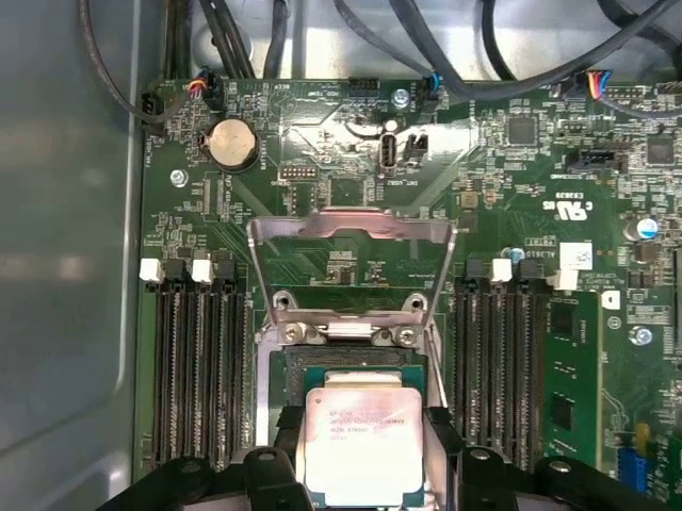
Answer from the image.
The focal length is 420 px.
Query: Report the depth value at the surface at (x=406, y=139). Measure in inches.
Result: Its depth is about 7.0 in.
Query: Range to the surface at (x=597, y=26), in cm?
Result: 19.3 cm, roughly.
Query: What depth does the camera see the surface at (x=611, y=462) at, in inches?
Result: Roughly 6.7 in from the viewpoint.
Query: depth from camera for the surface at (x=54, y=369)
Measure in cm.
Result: About 13.4 cm.
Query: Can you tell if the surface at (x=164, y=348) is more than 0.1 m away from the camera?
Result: yep
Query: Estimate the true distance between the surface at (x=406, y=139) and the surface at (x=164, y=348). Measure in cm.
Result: Around 13.4 cm.
